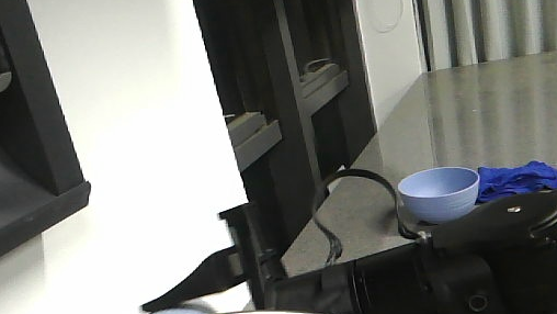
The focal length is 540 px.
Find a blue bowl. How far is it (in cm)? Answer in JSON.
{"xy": [442, 198], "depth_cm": 92.4}
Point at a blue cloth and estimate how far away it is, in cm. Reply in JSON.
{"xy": [536, 176], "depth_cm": 102.3}
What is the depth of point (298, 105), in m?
1.717
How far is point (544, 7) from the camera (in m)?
2.199
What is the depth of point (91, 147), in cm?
58.1
